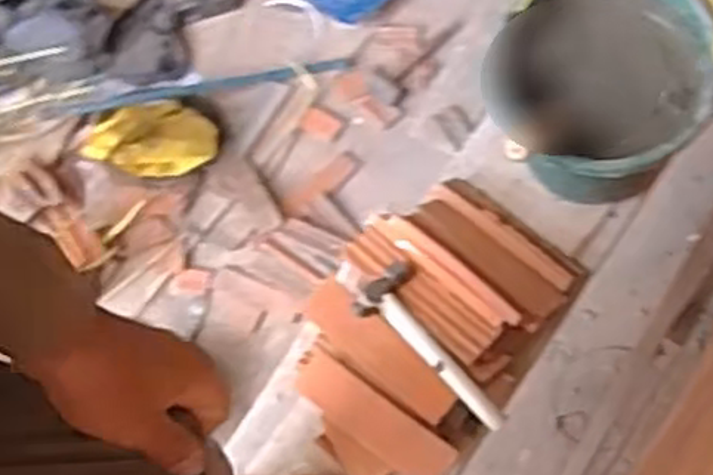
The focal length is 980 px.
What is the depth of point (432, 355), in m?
1.27
